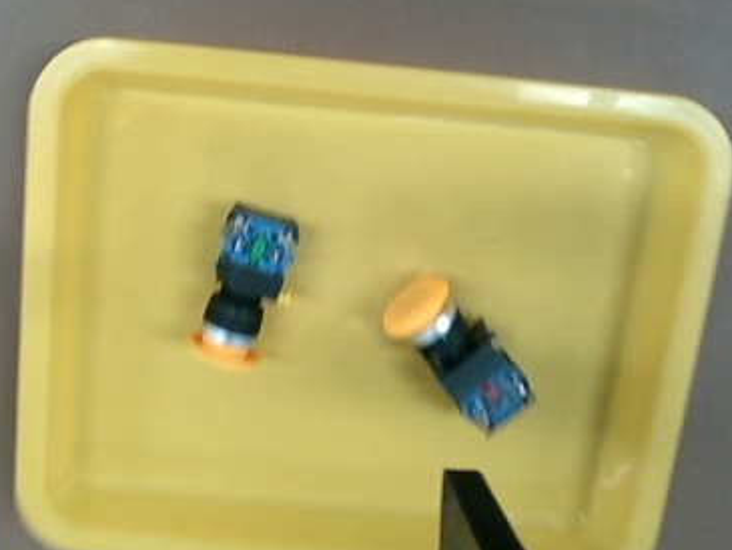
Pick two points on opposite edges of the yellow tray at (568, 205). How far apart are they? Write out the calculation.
Actual size ≈ 33.6 cm
Opposite edges: (23, 290), (694, 354)
Size in pixels = √((694 - 23)² + (354 - 290)²) = 674 px
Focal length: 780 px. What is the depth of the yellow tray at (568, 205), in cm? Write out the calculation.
Depth = focal length · actual size / size in pixels = 780 · 33.6 / 674 = 38.9 cm
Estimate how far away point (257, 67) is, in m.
0.355
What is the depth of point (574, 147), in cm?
39.1
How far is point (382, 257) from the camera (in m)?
0.402
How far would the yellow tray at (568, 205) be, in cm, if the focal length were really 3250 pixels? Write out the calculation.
Depth = focal length · actual size / size in pixels = 3250 · 33.6 / 674 = 162.0 cm
